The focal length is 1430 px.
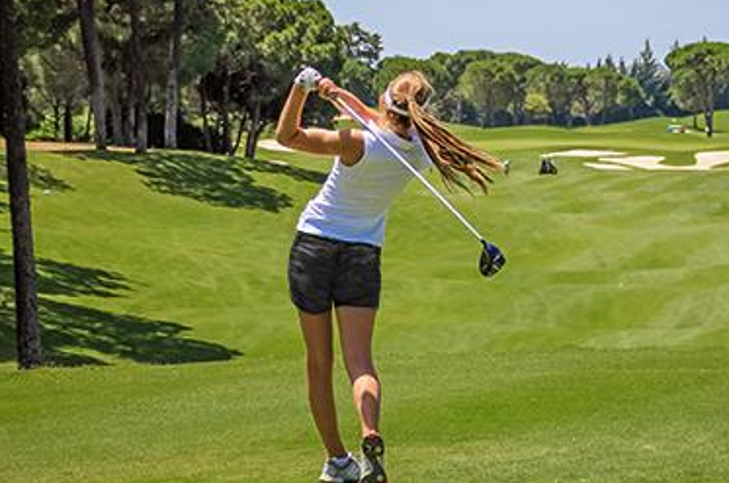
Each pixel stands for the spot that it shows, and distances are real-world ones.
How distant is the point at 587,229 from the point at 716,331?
21711 millimetres

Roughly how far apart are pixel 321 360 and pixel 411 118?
1.73 metres

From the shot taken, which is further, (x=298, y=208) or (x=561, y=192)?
(x=561, y=192)

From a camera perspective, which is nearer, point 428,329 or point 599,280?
point 428,329

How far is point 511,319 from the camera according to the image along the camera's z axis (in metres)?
32.8

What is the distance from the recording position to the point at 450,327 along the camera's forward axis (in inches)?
1257

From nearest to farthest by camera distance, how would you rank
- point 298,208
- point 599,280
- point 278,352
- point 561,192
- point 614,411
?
point 614,411 < point 278,352 < point 599,280 < point 298,208 < point 561,192

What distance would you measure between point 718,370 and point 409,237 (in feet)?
123

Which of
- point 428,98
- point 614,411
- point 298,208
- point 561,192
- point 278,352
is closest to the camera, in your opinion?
point 428,98

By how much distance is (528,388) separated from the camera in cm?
1350

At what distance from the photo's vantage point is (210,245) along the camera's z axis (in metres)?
45.4

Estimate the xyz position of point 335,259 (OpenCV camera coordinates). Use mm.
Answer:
(-186, 112, 9137)

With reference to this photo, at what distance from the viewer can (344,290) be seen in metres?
9.18

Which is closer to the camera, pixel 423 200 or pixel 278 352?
pixel 278 352

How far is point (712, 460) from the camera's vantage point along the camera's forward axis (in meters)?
9.72

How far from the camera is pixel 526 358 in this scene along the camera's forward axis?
16.1 metres

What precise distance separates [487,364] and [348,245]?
6743 millimetres

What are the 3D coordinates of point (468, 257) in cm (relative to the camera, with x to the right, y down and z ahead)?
(339, 51, 4685)

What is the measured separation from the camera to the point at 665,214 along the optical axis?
6426 centimetres

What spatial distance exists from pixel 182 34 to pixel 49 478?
2248 inches

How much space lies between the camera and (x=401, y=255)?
1932 inches

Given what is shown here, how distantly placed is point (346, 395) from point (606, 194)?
61.7 metres

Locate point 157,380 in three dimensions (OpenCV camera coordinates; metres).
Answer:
(-2.11, 1.41, 14.74)
